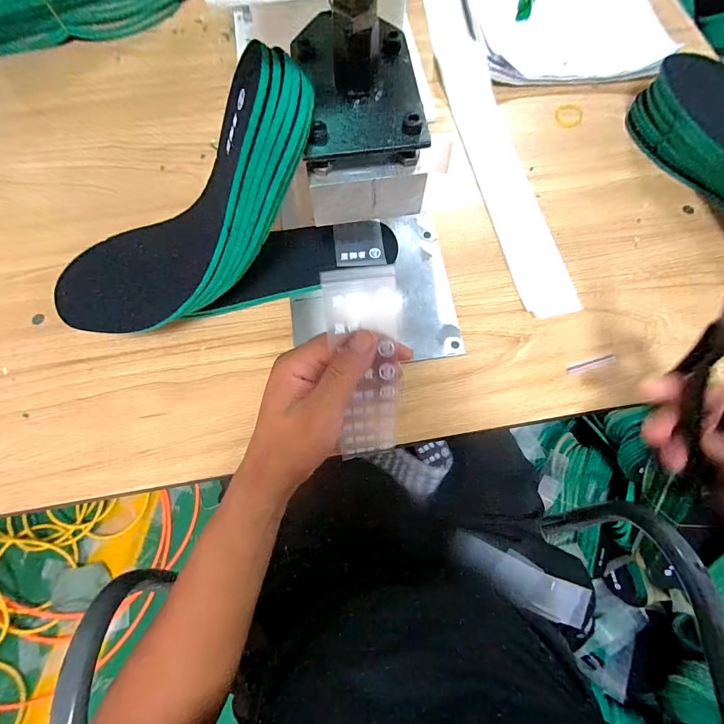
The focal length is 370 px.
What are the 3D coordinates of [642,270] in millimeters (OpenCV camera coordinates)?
(260, -84, 339)

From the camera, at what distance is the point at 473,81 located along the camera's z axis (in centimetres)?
39.9

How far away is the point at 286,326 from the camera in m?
0.317

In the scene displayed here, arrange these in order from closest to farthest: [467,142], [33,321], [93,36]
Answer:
[33,321], [467,142], [93,36]

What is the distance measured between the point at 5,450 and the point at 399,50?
0.415m

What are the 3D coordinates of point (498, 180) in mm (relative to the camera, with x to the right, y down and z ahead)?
(137, -182, 367)

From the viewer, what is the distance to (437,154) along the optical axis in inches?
14.80

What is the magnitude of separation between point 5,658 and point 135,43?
139.9 centimetres

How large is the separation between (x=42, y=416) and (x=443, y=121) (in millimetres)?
472

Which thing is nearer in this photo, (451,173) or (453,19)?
(451,173)

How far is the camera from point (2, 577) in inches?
38.59

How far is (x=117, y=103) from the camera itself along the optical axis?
16.07 inches

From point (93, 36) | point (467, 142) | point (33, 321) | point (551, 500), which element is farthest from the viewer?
point (551, 500)

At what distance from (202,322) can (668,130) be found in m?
0.482

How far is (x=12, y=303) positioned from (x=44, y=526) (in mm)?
998

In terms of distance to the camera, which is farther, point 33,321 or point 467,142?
point 467,142

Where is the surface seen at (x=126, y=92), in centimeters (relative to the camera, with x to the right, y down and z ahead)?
(-26.4, -30.2, 41.1)

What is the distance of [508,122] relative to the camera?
0.395 meters

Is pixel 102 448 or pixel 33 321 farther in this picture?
pixel 33 321

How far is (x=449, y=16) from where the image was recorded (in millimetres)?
450

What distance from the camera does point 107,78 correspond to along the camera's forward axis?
0.415 meters

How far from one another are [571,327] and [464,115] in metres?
0.259

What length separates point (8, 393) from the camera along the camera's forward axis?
0.996 feet
